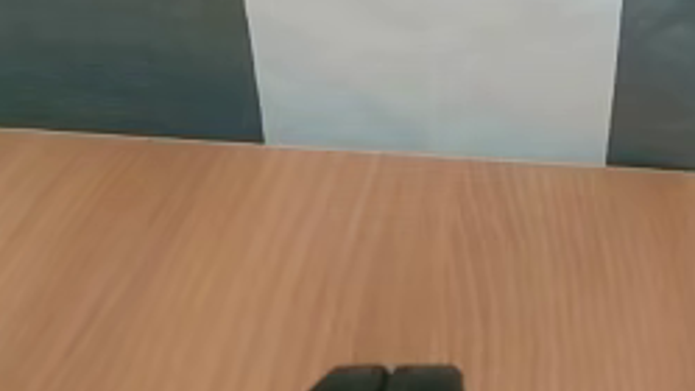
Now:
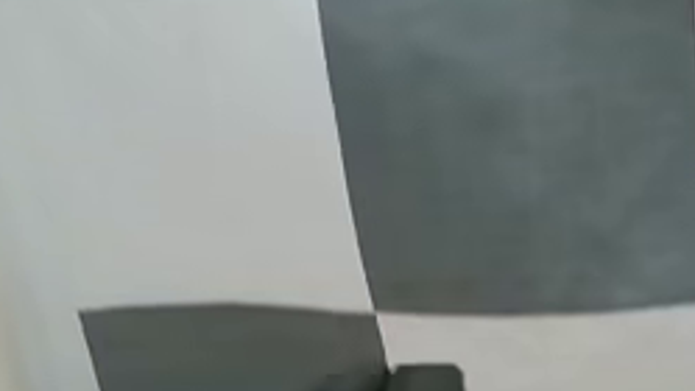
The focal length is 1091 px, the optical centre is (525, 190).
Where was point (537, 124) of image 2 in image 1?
out of view
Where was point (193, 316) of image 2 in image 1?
out of view
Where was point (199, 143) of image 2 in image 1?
out of view
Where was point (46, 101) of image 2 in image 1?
out of view
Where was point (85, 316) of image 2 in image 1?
out of view
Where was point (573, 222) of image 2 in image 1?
out of view
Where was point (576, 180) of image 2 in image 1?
out of view
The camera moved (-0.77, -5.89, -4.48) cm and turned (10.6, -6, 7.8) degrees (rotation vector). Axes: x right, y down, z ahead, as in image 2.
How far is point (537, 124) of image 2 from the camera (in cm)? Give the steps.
Match in image 1: out of view, so can't triangulate
Depth by eye ≈ 45.8 cm
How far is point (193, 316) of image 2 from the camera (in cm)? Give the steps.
Match in image 1: out of view, so can't triangulate
Depth by eye ≈ 50.6 cm
